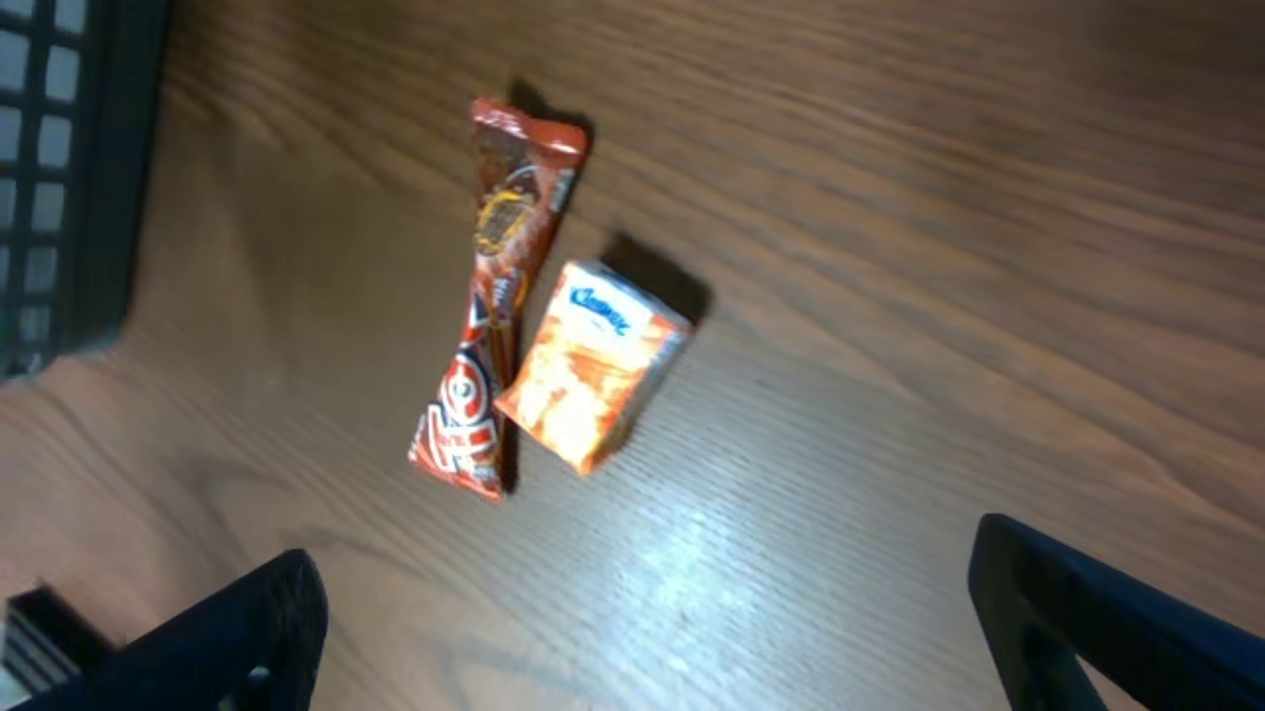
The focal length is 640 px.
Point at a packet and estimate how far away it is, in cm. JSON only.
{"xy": [534, 149], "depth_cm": 26.9}
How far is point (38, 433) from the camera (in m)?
0.470
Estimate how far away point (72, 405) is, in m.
0.450
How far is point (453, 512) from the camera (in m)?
0.321
